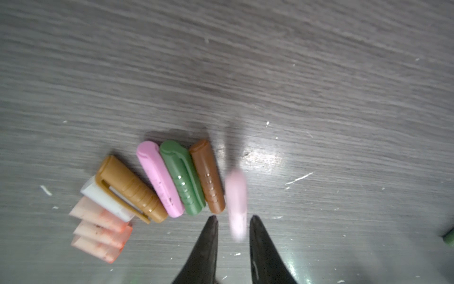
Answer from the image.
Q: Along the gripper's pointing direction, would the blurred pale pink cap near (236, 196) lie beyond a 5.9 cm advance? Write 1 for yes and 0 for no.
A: 0
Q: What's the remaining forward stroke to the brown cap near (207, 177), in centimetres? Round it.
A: 2 cm
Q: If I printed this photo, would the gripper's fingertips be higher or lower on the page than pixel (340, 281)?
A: higher
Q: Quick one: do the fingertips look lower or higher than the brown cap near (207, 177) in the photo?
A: lower
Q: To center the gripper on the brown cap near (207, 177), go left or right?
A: left
